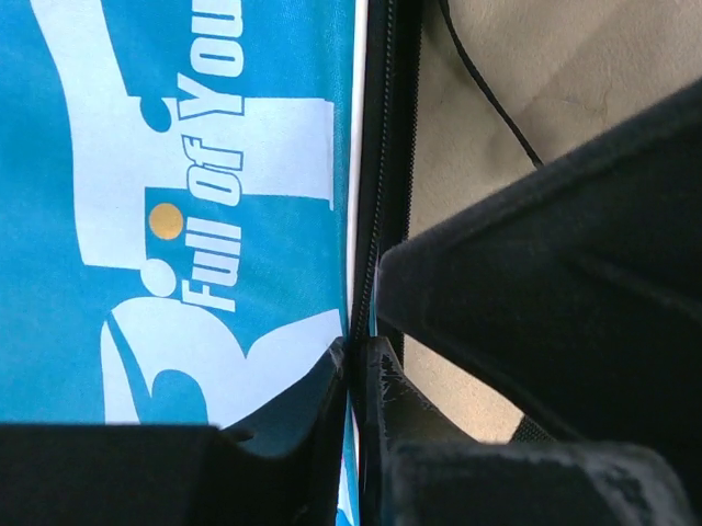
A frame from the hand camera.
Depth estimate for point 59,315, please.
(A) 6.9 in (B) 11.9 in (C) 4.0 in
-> (A)
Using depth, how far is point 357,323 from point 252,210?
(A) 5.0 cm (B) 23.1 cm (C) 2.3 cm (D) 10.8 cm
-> (A)
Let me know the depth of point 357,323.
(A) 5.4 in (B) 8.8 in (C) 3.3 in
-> (A)
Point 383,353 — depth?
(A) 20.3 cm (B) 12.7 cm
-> (B)
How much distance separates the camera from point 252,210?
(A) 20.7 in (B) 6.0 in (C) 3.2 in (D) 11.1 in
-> (B)
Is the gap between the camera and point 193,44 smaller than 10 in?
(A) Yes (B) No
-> (A)
